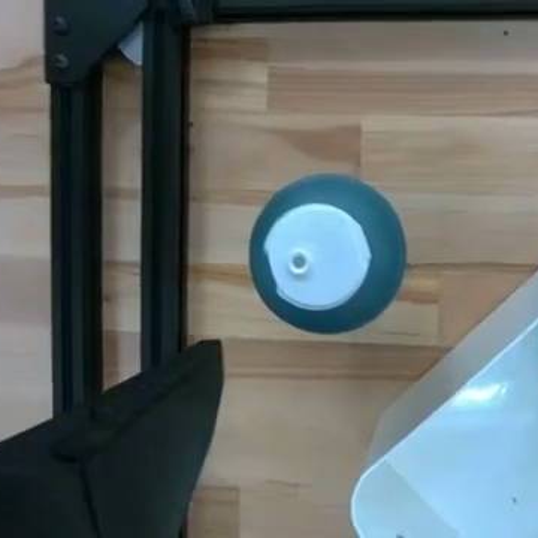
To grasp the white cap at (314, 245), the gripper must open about 2.6 cm.
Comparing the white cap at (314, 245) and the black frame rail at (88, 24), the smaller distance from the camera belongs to the white cap.
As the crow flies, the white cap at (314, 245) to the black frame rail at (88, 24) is 23.2 cm.
